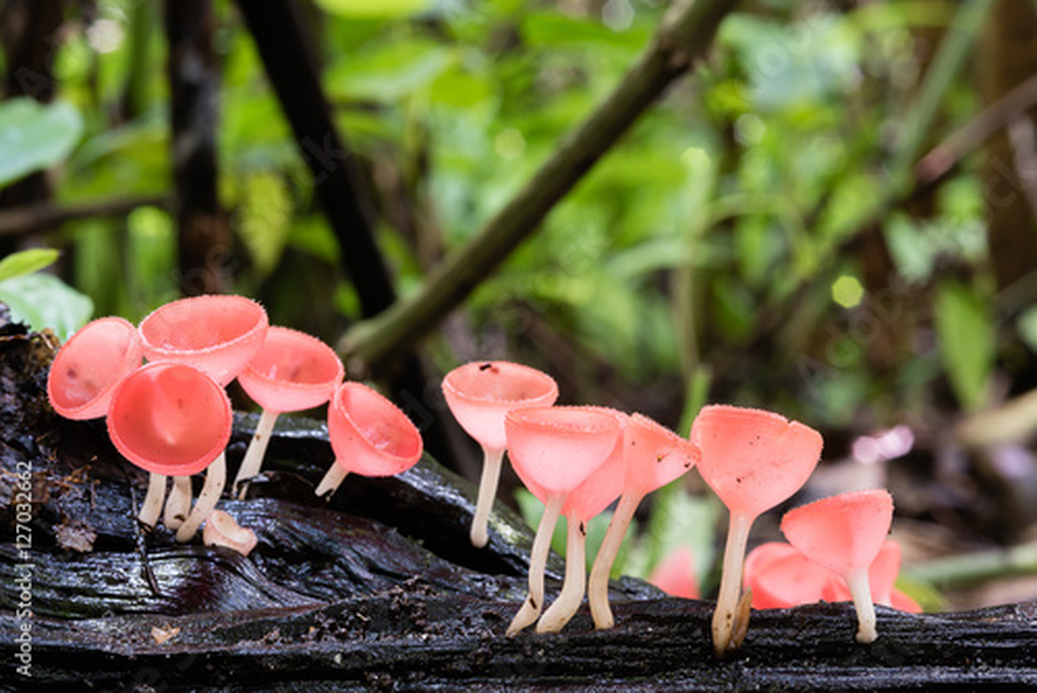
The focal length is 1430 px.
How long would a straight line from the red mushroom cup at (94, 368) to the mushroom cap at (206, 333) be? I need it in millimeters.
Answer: 23 millimeters.
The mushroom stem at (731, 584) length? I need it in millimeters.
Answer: 27 millimeters.
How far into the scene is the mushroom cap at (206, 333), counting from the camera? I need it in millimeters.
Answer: 291 millimeters.
